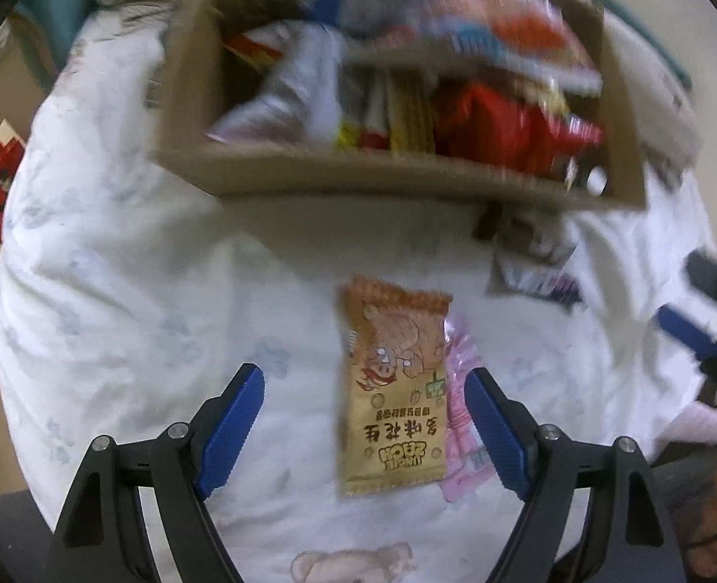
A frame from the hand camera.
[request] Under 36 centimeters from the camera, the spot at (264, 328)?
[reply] yes
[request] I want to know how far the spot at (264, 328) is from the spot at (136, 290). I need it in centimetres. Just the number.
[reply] 7.8
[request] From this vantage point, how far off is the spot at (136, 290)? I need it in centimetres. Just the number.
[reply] 13.1
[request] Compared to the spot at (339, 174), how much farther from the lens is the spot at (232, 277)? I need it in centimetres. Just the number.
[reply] 3.5
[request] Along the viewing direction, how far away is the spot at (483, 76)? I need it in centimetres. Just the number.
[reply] 11.2
